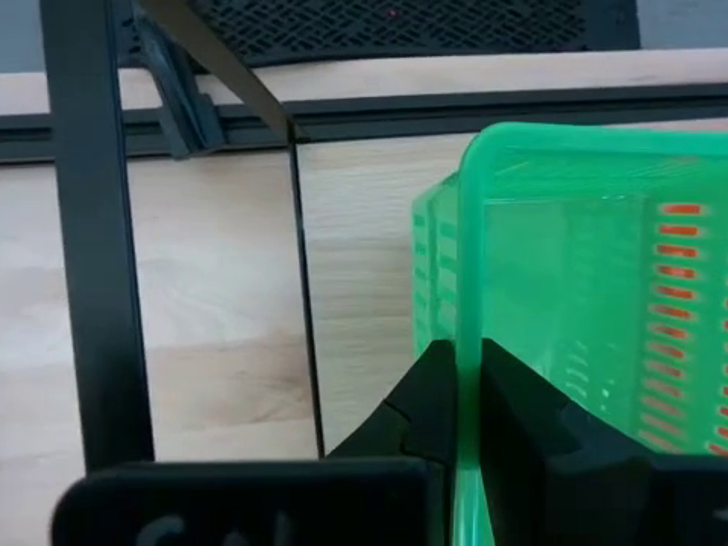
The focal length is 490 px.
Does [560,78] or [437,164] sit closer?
[437,164]

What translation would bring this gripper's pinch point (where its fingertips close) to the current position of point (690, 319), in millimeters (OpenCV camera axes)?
(85, -5, 40)

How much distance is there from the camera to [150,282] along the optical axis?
0.845ft

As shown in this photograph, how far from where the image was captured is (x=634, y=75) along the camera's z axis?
0.822ft

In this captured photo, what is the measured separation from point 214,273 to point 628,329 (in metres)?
0.193

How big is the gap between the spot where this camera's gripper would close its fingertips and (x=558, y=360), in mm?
81

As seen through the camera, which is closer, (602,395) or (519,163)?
(519,163)

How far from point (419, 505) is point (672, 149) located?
91 mm

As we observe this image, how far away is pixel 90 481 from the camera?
3.8 centimetres

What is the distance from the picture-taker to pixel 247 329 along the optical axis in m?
0.257

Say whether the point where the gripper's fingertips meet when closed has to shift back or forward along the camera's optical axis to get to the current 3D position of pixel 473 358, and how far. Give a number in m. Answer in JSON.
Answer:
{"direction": "back", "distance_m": 0.018}

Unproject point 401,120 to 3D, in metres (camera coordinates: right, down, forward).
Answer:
(0.019, -0.074, 0.237)

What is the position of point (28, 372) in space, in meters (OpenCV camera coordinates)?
(-0.165, 0.049, 0.258)

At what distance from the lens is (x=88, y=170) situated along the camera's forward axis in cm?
8.1

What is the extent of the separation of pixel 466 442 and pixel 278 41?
9.26 inches

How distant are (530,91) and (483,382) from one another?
0.647 ft

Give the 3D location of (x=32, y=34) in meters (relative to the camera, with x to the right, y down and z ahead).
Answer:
(-0.159, -0.115, 0.253)

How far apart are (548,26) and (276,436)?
26.3cm

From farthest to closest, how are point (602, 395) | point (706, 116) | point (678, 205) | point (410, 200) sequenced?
point (706, 116), point (410, 200), point (602, 395), point (678, 205)

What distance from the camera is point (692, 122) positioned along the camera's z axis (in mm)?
231

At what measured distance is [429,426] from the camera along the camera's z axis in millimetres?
66

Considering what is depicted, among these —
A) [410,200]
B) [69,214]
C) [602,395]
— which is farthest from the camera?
[410,200]

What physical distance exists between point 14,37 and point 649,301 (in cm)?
30.7

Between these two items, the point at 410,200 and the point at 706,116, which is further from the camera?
the point at 706,116

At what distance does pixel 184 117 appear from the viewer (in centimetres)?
23.1

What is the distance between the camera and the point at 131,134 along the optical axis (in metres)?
0.244

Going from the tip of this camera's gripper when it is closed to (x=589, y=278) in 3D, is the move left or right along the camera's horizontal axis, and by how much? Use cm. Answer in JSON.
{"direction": "right", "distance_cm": 5.8}
